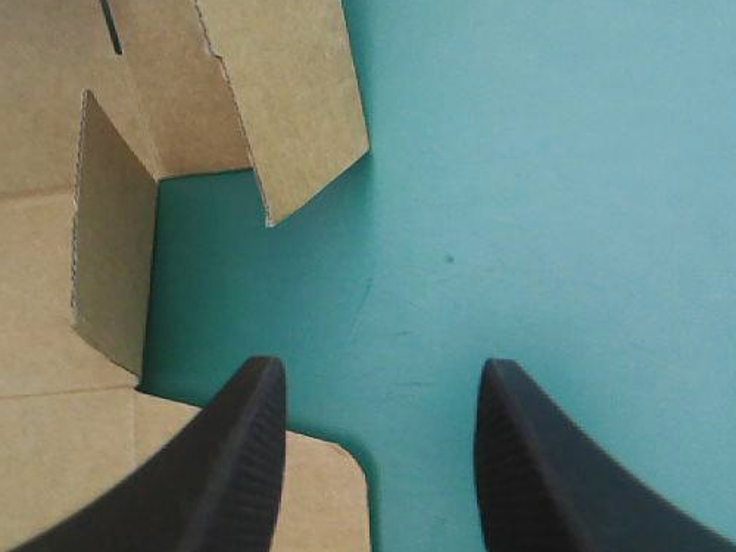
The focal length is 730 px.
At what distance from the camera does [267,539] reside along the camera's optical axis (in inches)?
4.39

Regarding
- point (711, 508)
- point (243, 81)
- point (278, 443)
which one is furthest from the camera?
point (711, 508)

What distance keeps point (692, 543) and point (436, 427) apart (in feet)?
0.774

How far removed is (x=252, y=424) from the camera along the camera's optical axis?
0.096 metres

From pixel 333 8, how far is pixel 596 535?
0.258 meters

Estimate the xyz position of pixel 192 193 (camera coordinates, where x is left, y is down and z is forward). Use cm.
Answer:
(8.3, -3.9, 34.2)

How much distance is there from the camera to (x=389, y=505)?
12.01 inches

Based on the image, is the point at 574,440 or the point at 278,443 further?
the point at 278,443

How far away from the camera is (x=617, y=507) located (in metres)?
0.079

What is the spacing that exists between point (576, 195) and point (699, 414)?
98 mm

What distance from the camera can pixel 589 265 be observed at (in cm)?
30.2

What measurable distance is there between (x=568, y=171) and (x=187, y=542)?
10.55 inches

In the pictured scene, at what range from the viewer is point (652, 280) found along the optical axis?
29.6 centimetres

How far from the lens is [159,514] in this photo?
7.6 cm

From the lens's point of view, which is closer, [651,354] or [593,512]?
[593,512]

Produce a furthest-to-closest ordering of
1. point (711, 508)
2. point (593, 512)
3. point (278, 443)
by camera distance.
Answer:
1. point (711, 508)
2. point (278, 443)
3. point (593, 512)

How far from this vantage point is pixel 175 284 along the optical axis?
13.25 inches

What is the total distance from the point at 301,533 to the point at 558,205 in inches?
6.69

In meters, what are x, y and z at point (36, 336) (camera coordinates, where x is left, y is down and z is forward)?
(0.155, 0.028, 0.346)

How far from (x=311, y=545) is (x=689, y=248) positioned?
192mm

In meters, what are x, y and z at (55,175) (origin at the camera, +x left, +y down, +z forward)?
(0.153, -0.049, 0.356)

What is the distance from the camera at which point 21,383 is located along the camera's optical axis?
34.4cm

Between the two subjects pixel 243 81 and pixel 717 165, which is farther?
pixel 717 165
